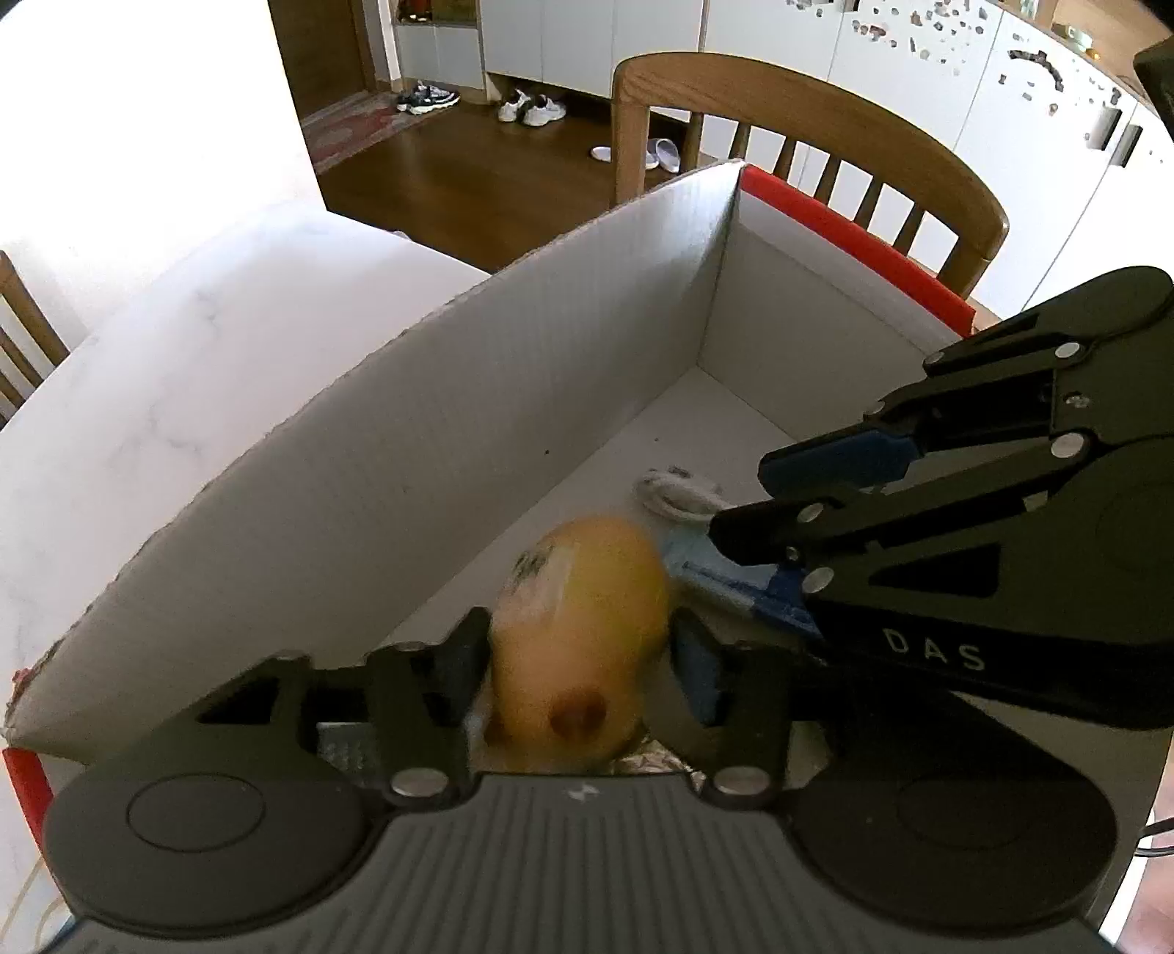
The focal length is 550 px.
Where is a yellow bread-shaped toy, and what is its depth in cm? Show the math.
Position in the image: (580, 624)
Opposite edges: (491, 638), (660, 651)
Apparent size = sqrt((660 - 491)^2 + (651 - 638)^2) = 169 px
Actual size: about 3.8 cm
Distance = focal length * actual size / apparent size = 550 * 3.8 / 169 = 12.4 cm
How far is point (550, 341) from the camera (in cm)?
14.3
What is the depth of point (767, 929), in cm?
3.7
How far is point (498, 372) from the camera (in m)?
0.135
